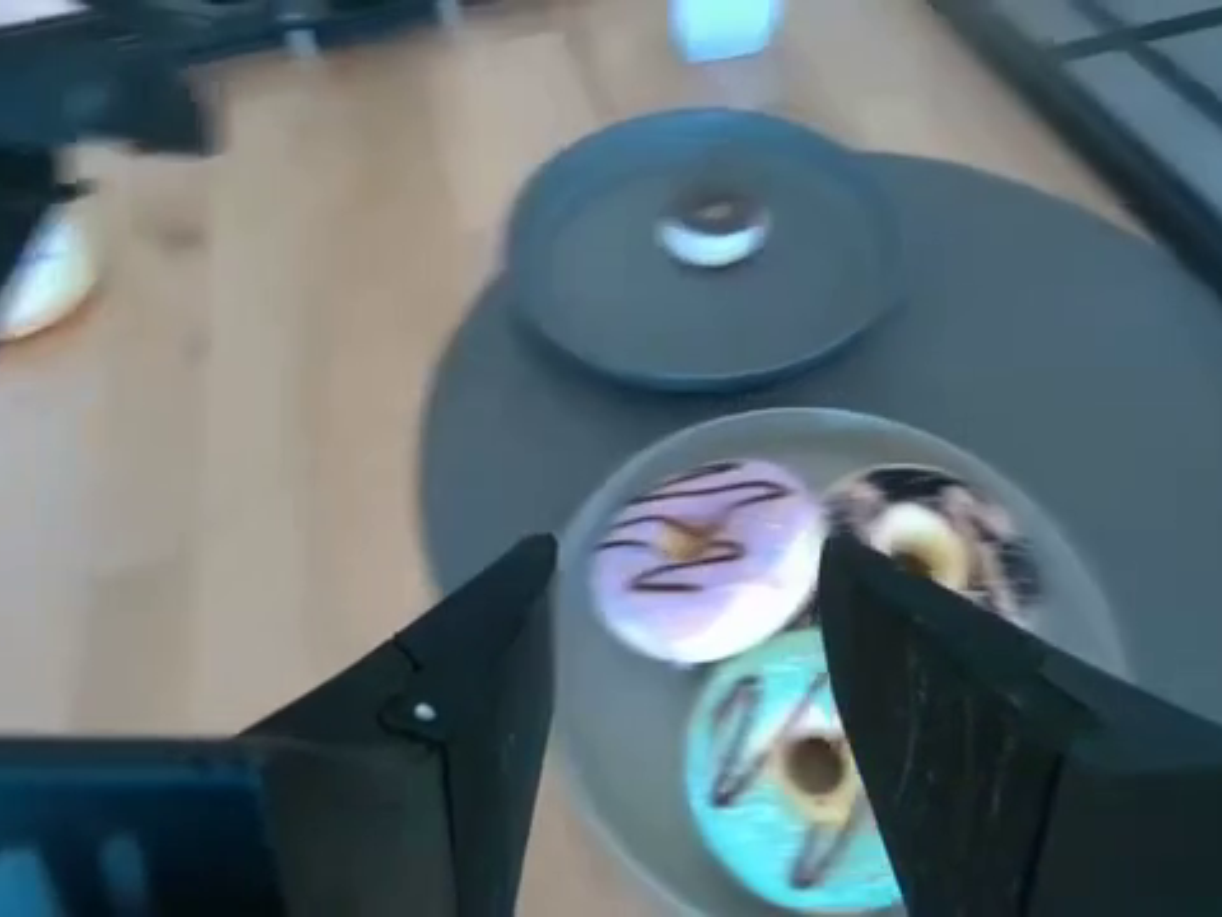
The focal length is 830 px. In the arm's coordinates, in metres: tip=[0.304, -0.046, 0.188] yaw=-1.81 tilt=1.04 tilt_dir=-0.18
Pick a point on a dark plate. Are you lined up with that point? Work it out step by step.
Dark plate: pixel (584, 284)
Going straight down, the gripper lands at: (691, 893)
Offset right in the picture: about -0.038 m
Offset up in the picture: about 0.277 m
Picture right, in the arm's axes = (cos(yaw), sin(yaw)) = (cos(-1.81), sin(-1.81)) = (-0.237, -0.972)
Picture up, in the arm's axes = (-sin(yaw), cos(yaw)) = (0.972, -0.237)
Move = offset right * picture right + offset up * picture up = -0.038 * (-0.237, -0.972) + 0.277 * (0.972, -0.237) = (0.278, -0.029) m
New position = tip + move = (0.304, -0.046) + (0.278, -0.029) = (0.582, -0.075) m
Length of the move = sqrt(0.278^2 + (-0.029)^2) = 0.280 m
Lined up (within 0.02 m)? 0.280 >= 0.02, so no
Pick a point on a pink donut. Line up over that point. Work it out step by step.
Pink donut: pixel (706, 561)
Going straight down, the gripper lands at: (691, 893)
Offset right in the picture: about 0.010 m
Offset up in the picture: about 0.089 m
Picture right, in the arm's axes = (cos(yaw), sin(yaw)) = (cos(-1.81), sin(-1.81)) = (-0.237, -0.972)
Picture up, in the arm's axes = (-sin(yaw), cos(yaw)) = (0.972, -0.237)
Move = offset right * picture right + offset up * picture up = 0.010 * (-0.237, -0.972) + 0.089 * (0.972, -0.237) = (0.084, -0.031) m
New position = tip + move = (0.304, -0.046) + (0.084, -0.031) = (0.388, -0.077) m
Length of the move = sqrt(0.084^2 + (-0.031)^2) = 0.090 m
Lined up to begin with (within 0.02 m)? 0.090 >= 0.02, so no
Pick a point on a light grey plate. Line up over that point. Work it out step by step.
Light grey plate: pixel (1065, 599)
Going straight down, the gripper lands at: (691, 893)
Offset right in the picture: about 0.135 m
Offset up in the picture: about 0.088 m
Picture right, in the arm's axes = (cos(yaw), sin(yaw)) = (cos(-1.81), sin(-1.81)) = (-0.237, -0.972)
Picture up, in the arm's axes = (-sin(yaw), cos(yaw)) = (0.972, -0.237)
Move = offset right * picture right + offset up * picture up = 0.135 * (-0.237, -0.972) + 0.088 * (0.972, -0.237) = (0.054, -0.152) m
New position = tip + move = (0.304, -0.046) + (0.054, -0.152) = (0.358, -0.198) m
Length of the move = sqrt(0.054^2 + (-0.152)^2) = 0.161 m
Lined up to begin with (within 0.02 m)? 0.161 >= 0.02, so no
